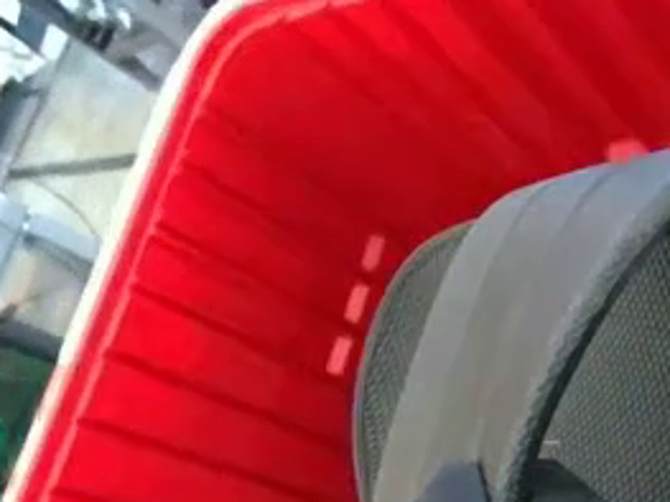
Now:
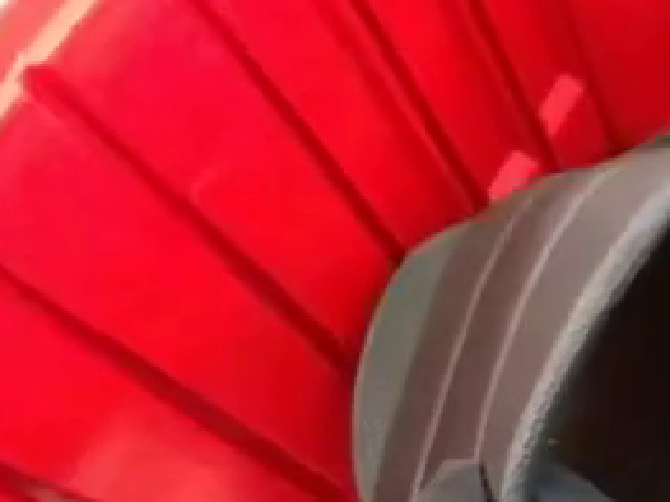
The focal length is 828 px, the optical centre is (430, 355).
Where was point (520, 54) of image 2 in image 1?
[340, 245]
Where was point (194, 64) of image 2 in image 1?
[174, 324]
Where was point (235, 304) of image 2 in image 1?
[223, 414]
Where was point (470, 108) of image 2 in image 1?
[320, 282]
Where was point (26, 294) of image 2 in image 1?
[133, 435]
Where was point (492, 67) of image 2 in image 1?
[326, 257]
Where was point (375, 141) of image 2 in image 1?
[270, 319]
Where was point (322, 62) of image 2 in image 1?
[230, 297]
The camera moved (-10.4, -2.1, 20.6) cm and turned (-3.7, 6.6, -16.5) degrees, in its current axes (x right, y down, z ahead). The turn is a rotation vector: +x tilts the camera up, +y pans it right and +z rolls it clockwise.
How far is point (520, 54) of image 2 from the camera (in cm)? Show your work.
In image 1: (340, 245)
Lens distortion: small
With the camera's turn undone = (340, 245) rotated by (3.7, -6.6, 16.5) degrees = (286, 153)
Disparity in x = 286 − 520 = -234 px
Pixels from centre = 286 − 430 = -144 px
Depth = (focal length × move right − pixels from centre × move ahead) ÷ disparity = (828 × (-10.4) − (-144) × 20.6) ÷ (-234) = (-8611.2 − (-2966.4)) ÷ (-234) = -5644.8 ÷ (-234) = 24.1 cm
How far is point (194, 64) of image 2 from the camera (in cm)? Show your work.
In image 1: (174, 324)
Lens distortion: small
With the camera's turn undone = (174, 324) rotated by (3.7, -6.6, 16.5) degrees = (93, 179)
Disparity in y = 179 − 64 = 115 px
Pixels from centre = 179 − 355 = -176 px
Depth = (focal length × move down − pixels from centre × move ahead) ÷ disparity = (828 × (-2.1) − (-176) × 20.6) ÷ 115 = (-1738.8 − (-3625.6)) ÷ 115 = 1886.8 ÷ 115 = 16.4 cm
